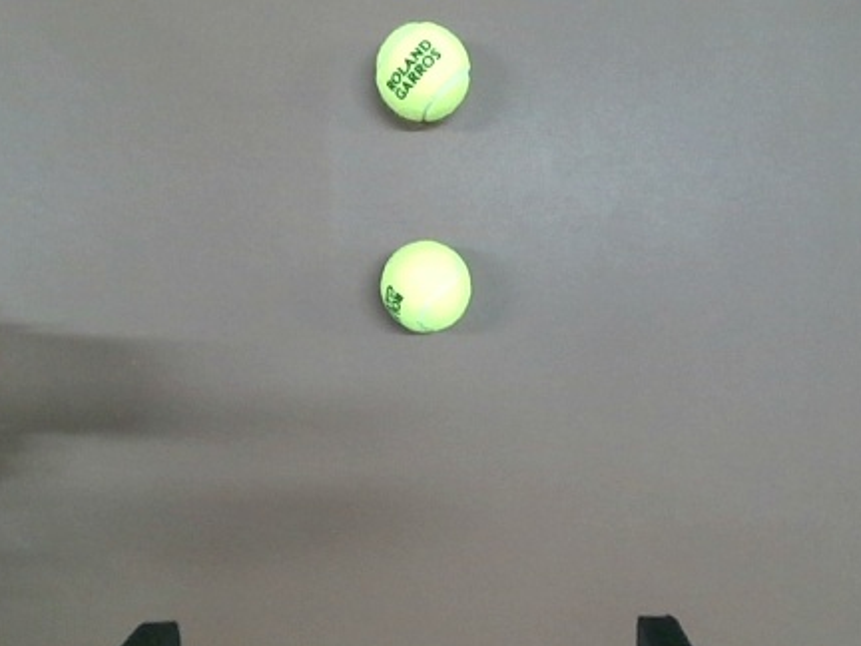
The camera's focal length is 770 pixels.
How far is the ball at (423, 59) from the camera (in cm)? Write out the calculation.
Actual size: about 6.6 cm
Opposite edges: (423, 22), (423, 120)
Size in the image = 120 - 22 = 98 px
Distance from the camera = focal length * actual size / size in the image = 770 * 6.6 / 98 = 51.9 cm
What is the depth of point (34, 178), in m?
0.59
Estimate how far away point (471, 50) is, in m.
0.59
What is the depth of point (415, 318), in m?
0.56
